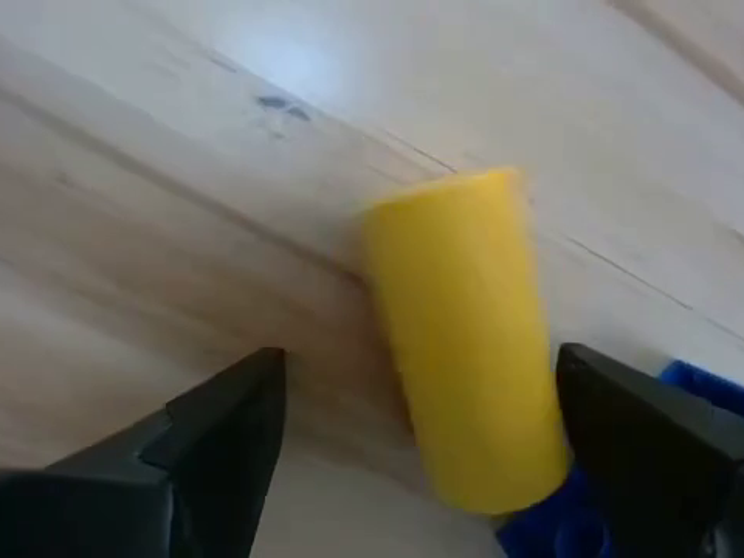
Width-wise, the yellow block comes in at 0.03 m.
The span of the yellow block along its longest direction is 0.06 m.
